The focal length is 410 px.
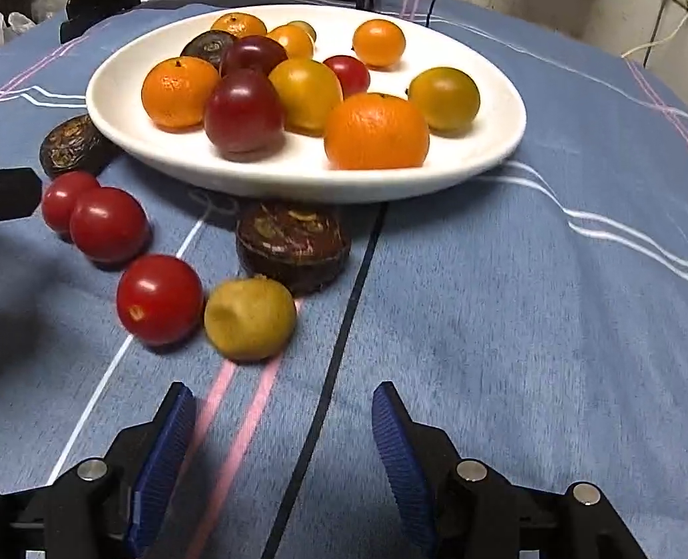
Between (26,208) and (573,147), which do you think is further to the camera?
(573,147)

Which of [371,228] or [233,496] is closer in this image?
[233,496]

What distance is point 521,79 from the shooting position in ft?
1.057

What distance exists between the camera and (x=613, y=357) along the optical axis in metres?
0.145

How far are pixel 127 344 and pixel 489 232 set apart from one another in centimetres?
15.8

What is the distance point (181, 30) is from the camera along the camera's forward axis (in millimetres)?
252

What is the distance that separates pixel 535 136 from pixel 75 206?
278 mm

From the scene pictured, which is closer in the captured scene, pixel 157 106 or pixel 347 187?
pixel 347 187

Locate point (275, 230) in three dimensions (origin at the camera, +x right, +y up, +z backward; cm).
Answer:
(-2.3, 1.7, -13.8)

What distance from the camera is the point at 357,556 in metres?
0.097

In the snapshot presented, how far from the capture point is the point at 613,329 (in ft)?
0.506

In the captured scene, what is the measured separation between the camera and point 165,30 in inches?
9.54

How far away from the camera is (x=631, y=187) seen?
0.233 metres

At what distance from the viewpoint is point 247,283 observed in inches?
4.93

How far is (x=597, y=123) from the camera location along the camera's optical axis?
29.2 cm

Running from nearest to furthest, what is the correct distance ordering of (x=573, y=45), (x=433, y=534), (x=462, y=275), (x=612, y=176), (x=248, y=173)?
(x=433, y=534), (x=248, y=173), (x=462, y=275), (x=612, y=176), (x=573, y=45)

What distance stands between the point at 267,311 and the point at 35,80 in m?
0.339

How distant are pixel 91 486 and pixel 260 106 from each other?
0.513ft

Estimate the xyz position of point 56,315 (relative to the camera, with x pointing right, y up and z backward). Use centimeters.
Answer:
(-11.0, -1.4, -13.0)

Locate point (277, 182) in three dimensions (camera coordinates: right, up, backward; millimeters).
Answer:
(-22, 33, -136)

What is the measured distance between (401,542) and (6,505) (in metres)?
0.102

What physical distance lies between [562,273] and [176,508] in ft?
0.582

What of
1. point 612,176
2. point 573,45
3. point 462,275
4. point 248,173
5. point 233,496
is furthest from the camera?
point 573,45
